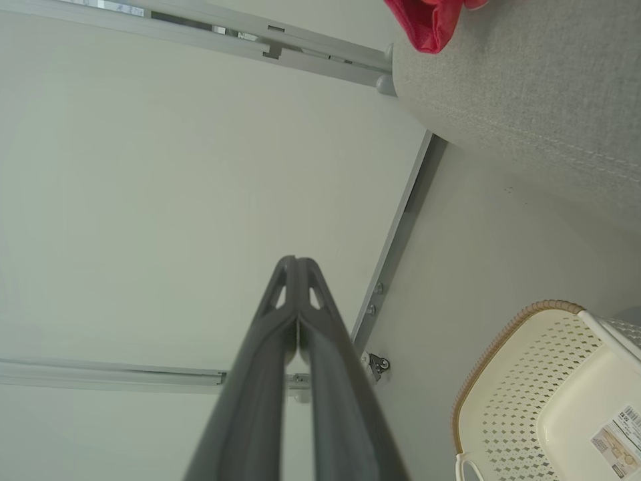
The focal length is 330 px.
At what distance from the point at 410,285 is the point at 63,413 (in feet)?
3.391

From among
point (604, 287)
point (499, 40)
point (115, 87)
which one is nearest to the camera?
point (499, 40)

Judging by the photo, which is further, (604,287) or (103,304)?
(103,304)

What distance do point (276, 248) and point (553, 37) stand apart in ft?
2.542

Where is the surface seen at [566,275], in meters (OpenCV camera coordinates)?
(0.383, 0.055, 0.543)

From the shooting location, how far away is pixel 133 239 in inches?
32.54

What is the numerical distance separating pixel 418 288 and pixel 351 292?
20.6 cm

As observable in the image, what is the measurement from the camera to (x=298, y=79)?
72.9 centimetres

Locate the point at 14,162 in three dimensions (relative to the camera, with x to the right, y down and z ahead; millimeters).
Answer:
(-722, -186, 682)

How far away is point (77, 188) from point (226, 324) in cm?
56.3

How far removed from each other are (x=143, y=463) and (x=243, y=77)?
0.964 metres

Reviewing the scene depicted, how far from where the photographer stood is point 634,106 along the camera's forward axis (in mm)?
165

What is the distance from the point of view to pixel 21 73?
0.611 m

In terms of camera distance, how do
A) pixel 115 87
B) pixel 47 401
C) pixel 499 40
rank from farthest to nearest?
pixel 47 401, pixel 115 87, pixel 499 40

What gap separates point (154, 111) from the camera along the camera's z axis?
2.305 feet

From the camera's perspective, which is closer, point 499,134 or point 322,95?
point 499,134

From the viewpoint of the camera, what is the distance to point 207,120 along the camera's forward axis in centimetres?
73.3

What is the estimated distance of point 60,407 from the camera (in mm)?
825

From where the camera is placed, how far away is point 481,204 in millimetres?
738

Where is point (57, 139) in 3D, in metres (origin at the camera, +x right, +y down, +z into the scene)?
(-0.607, -0.235, 0.683)

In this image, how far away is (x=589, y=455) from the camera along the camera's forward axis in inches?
18.22

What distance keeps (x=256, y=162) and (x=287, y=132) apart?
103mm

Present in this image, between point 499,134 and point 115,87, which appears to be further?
point 115,87
